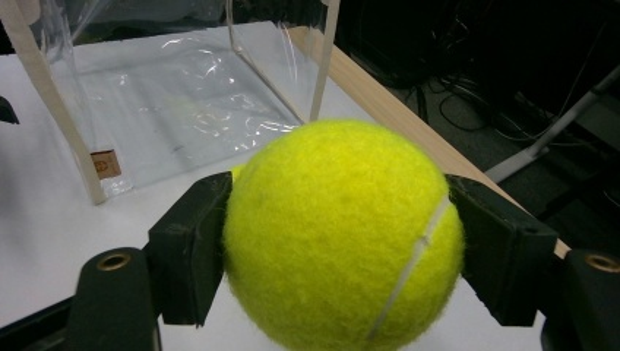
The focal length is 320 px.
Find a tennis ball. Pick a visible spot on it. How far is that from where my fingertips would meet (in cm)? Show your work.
Where the fingertips would meet: pixel (334, 193), depth ≈ 11.2 cm
Tennis ball: pixel (342, 231), depth ≈ 6.7 cm
Ahead = object depth − fingertip depth = 6.7 − 11.2 = -4.5 cm
Right of the fingertips ≈ -0.2 cm
Down from the fingertips ≈ 0.5 cm
Distance = √(ahead² + right² + down²) = √((-4.5)² + (-0.2)² + 0.5²) = 4.5 cm
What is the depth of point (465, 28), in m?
1.68
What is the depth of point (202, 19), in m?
0.49
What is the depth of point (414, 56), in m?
1.58
